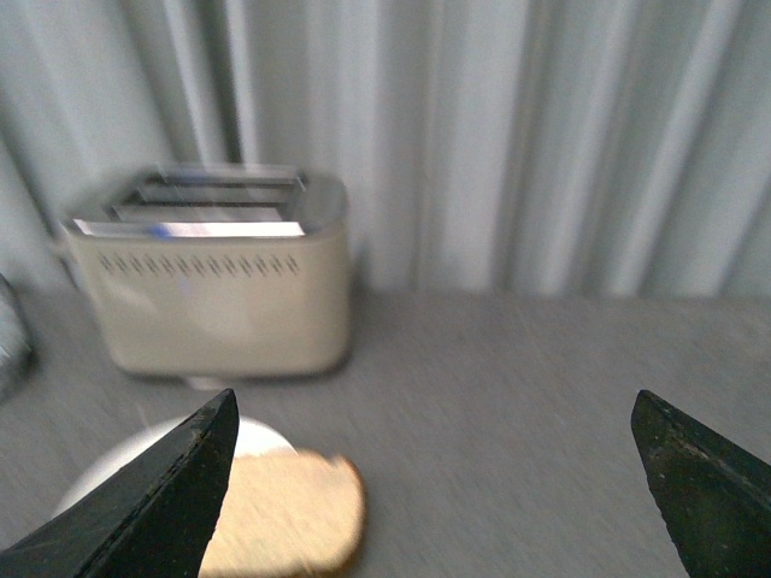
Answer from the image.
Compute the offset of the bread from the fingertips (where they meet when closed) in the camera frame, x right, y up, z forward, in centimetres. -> [-7.7, -14.1, 24.5]
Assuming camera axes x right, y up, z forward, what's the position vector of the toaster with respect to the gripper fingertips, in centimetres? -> [-15.9, 4.6, 31.6]
